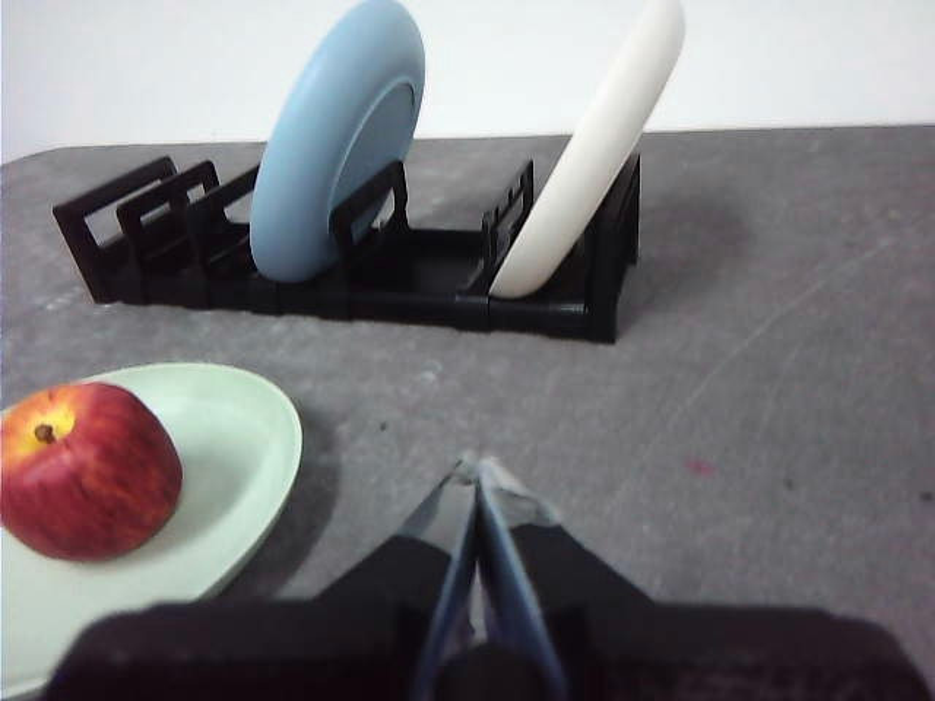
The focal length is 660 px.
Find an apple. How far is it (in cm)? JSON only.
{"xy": [92, 466], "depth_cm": 25.5}
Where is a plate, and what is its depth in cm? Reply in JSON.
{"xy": [231, 424], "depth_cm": 35.7}
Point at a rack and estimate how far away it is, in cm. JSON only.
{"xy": [157, 249], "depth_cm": 52.6}
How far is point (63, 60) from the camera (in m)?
0.879
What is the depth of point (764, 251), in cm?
46.8
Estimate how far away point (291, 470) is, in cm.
29.6
